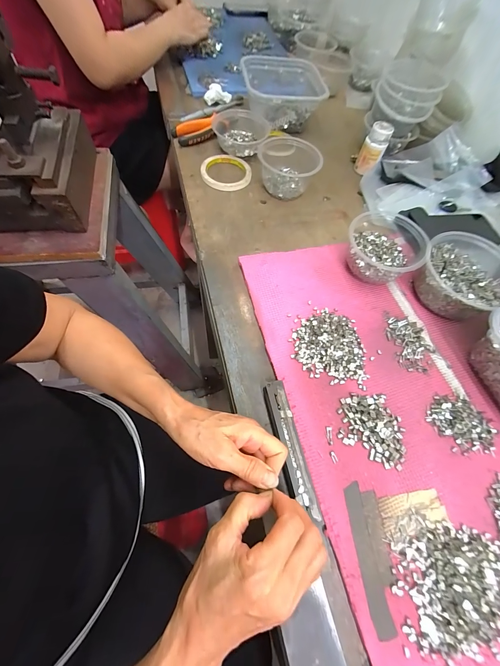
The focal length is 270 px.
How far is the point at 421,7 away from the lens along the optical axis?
527 millimetres

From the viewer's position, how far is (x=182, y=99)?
2.095 feet

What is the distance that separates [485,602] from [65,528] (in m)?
0.404

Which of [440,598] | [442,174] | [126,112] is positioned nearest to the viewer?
[440,598]

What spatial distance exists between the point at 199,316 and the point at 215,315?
78.9cm

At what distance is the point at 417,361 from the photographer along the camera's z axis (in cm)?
37.2

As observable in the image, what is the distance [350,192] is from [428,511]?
541 millimetres

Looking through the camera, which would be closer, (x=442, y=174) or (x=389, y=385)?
(x=389, y=385)

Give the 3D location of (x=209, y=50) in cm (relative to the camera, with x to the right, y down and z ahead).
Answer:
(-10.7, -74.1, 70.4)

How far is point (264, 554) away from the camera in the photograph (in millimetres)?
191

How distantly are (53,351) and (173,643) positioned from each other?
0.978ft

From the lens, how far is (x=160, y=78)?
0.656m

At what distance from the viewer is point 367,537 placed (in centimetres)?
27.9

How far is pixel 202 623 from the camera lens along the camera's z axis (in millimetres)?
184

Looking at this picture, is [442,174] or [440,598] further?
[442,174]

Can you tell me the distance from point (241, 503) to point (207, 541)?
3.8cm

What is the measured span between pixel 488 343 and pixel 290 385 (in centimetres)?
26.0

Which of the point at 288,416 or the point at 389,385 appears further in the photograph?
the point at 389,385

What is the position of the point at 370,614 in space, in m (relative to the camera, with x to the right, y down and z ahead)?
(0.113, 0.265, 0.252)

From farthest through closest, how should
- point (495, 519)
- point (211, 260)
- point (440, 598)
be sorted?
point (211, 260) > point (495, 519) > point (440, 598)

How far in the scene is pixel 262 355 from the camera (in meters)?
0.373

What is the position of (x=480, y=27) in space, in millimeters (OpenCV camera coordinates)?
(432, -573, 503)

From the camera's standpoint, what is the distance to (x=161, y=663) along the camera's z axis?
0.183 metres
